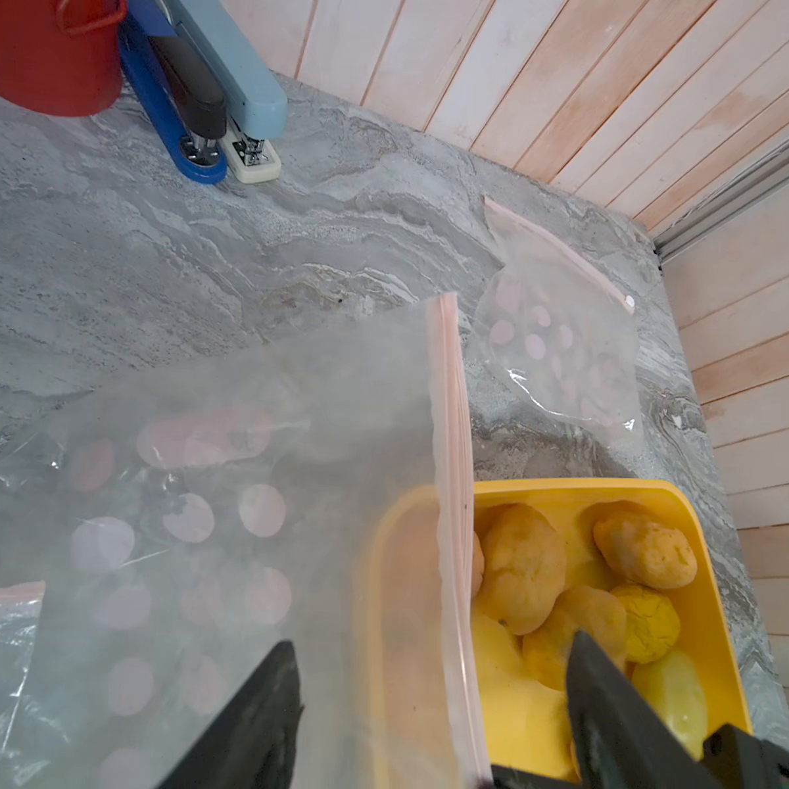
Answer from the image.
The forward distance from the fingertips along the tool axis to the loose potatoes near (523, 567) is 16.7 cm.
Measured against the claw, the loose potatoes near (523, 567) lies right.
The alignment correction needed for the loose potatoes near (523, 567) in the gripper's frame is 6.4 cm to the right and 14.9 cm down.
